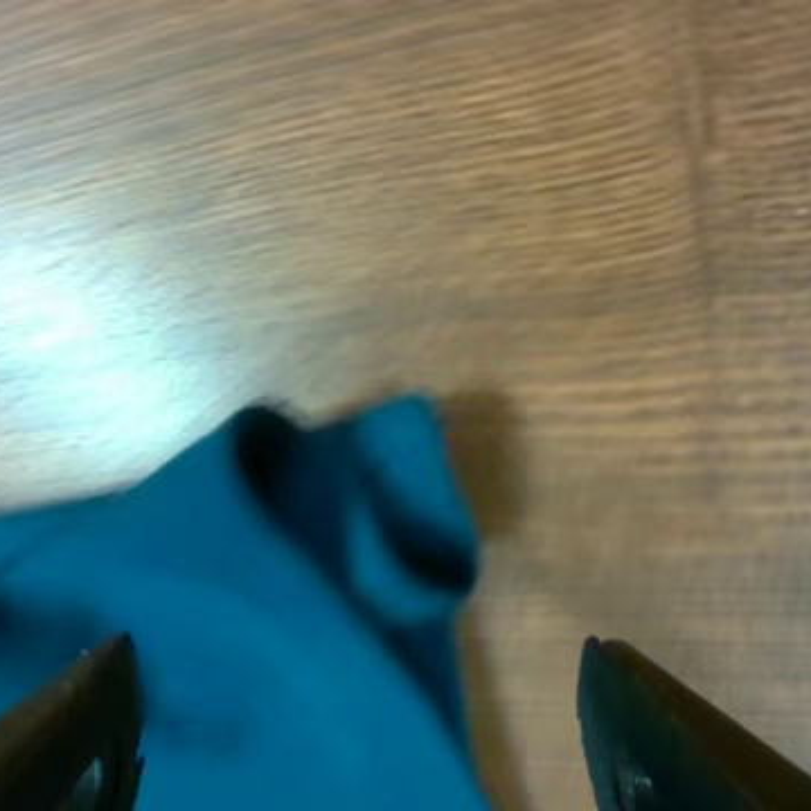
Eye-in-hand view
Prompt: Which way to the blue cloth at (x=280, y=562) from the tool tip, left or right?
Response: Left, that's it.

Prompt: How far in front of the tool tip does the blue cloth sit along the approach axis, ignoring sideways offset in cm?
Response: Around 4.6 centimeters forward.

